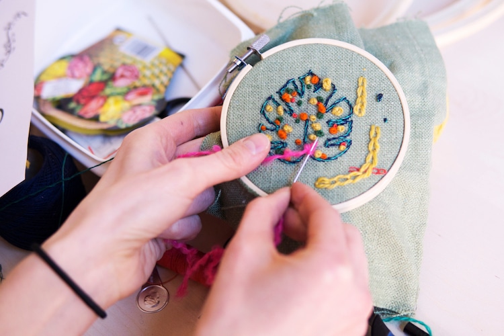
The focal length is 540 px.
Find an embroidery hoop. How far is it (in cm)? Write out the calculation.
Position in the image: (372, 60)
Edge pixels: (240, 72), (403, 158)
Apparent size = √((403 - 240)² + (158 - 72)²) = 184 px
Physical size ≈ 12.8 cm
Depth = focal length × physical size / apparent size = 540 × 12.8 / 184 = 37.6 cm
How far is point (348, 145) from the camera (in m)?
0.37
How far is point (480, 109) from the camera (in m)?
0.51
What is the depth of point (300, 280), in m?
0.30
